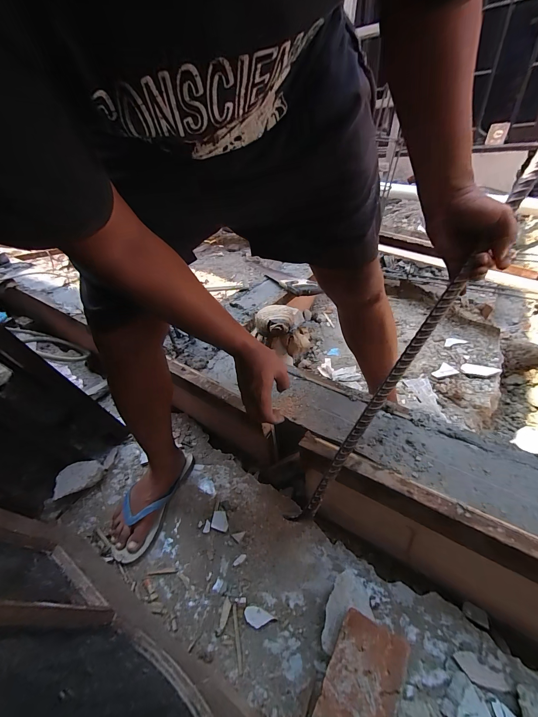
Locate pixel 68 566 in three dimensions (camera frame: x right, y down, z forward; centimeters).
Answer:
(-33.0, 34.2, 48.1)

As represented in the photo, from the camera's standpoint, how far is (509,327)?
1.421 metres

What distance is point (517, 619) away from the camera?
1.512 ft

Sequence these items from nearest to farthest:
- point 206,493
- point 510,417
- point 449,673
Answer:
point 449,673 < point 206,493 < point 510,417

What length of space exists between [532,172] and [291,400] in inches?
20.81

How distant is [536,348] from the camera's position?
47.32 inches

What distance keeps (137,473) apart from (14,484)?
266 millimetres

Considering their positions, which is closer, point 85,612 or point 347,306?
point 85,612

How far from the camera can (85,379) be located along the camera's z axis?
113.7 cm

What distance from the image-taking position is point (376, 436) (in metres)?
0.571

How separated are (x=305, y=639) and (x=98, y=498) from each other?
1.802 feet

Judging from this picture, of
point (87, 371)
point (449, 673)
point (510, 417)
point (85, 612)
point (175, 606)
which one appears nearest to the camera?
point (85, 612)

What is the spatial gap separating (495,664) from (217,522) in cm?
51.8

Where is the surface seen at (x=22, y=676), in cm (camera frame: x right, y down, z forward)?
(-21.2, 27.3, 25.1)

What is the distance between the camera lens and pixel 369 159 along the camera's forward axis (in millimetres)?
445

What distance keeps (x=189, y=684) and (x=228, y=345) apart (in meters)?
0.482

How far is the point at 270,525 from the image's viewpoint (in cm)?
64.2

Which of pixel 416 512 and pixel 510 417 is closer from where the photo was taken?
pixel 416 512

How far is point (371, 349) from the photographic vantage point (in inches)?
24.34

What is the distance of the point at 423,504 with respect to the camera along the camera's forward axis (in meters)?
0.442

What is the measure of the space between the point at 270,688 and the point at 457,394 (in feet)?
2.727

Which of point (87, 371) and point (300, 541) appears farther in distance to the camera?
point (87, 371)

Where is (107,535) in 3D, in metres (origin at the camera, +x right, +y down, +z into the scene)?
(-0.351, 0.385, 0.635)
